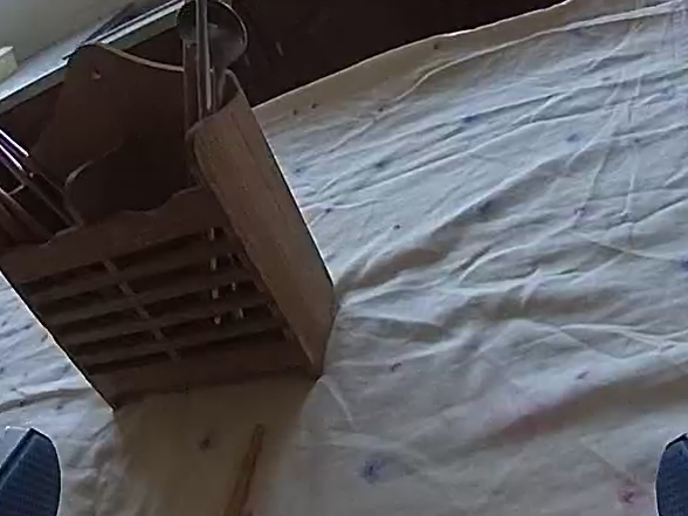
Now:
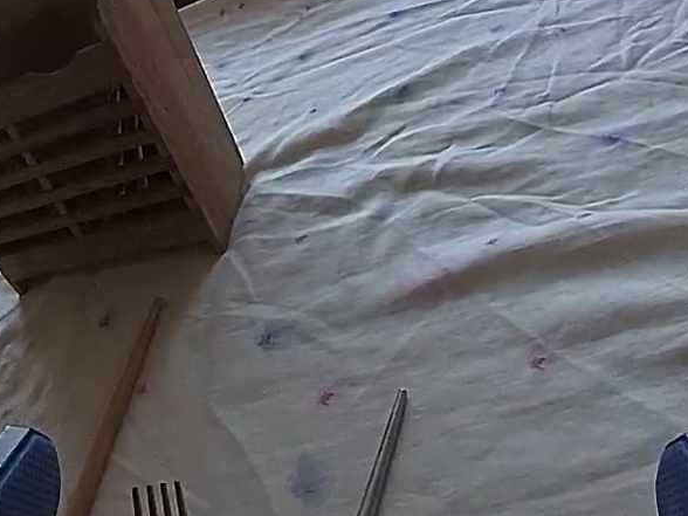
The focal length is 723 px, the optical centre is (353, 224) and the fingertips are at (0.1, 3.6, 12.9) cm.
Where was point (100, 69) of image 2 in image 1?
[197, 212]
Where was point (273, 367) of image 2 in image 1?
[377, 499]
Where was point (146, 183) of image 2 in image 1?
[242, 314]
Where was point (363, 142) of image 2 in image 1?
[449, 263]
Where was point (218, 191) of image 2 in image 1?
[311, 317]
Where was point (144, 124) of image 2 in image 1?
[241, 262]
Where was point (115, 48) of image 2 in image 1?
[213, 192]
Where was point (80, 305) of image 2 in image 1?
[178, 426]
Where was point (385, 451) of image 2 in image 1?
out of view
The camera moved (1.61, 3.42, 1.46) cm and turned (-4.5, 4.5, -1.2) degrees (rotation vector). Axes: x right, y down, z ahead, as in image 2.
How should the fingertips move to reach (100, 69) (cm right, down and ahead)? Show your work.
Match in image 1: (197, 212)
Lens distortion: too large to triangulate
Depth: about 28.8 cm
Right of the camera: about -10.7 cm
Down from the camera: about -6.6 cm
From the fingertips = (right, down, depth) - fingertips = (-10.7, -6.6, 28.8) - (0.1, 3.6, 12.9) = (-10.8, -10.2, 15.9) cm
Between the fingers? no
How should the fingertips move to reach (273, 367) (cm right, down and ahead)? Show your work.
Match in image 1: (377, 499)
Lens distortion: too large to triangulate
Depth: about 26.9 cm
Right of the camera = (x - centre x) * depth / focal length = (273 - 353) * 26.9 / 723 = -3.0 cm
Down from the camera = (y - centre y) * depth / focal length = (367 - 224) * 26.9 / 723 = 5.3 cm
From the fingertips = (right, down, depth) - fingertips = (-3.0, 5.3, 26.9) - (0.1, 3.6, 12.9) = (-3.1, 1.7, 14.0) cm
Between the fingers? no
